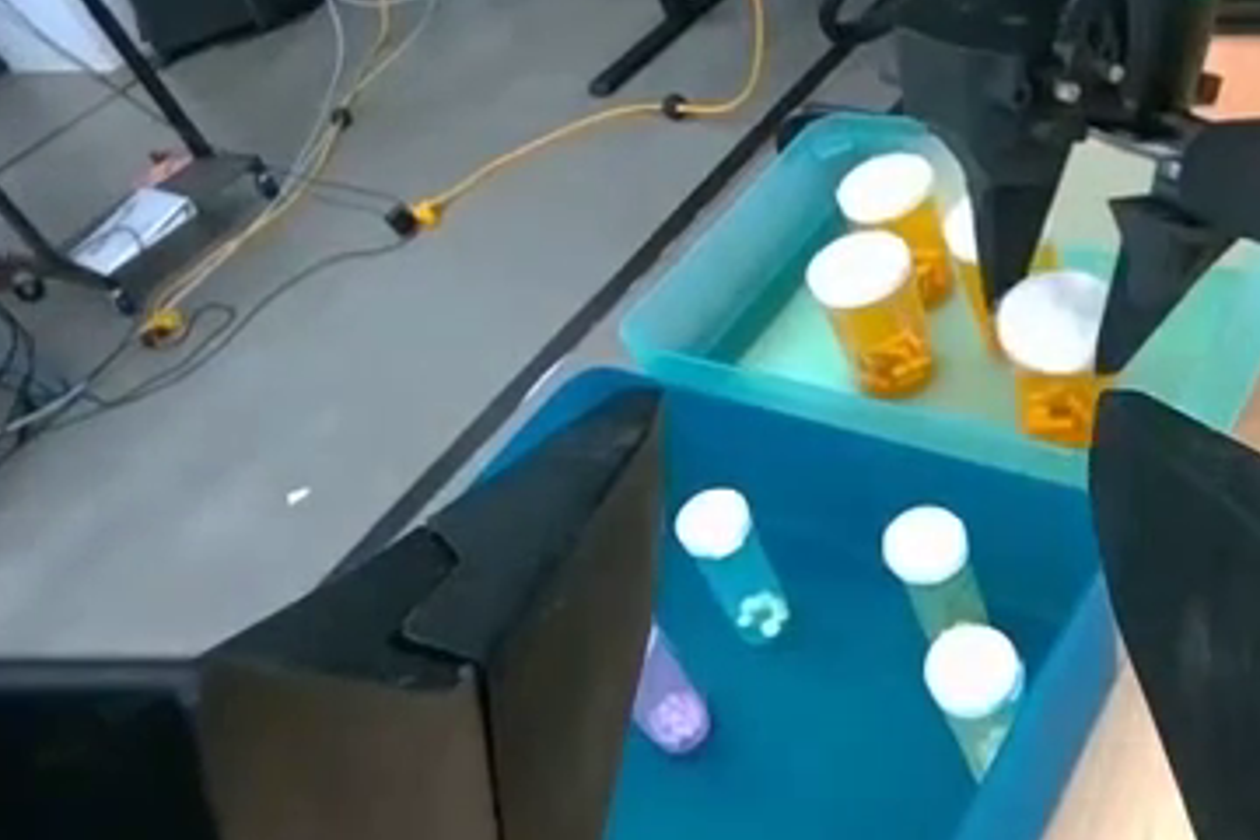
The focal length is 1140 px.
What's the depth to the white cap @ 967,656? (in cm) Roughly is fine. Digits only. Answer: 33
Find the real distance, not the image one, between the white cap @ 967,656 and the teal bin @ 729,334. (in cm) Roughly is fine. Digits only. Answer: 26
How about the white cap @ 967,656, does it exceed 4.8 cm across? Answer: nope
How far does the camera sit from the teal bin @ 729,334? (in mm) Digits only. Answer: 572
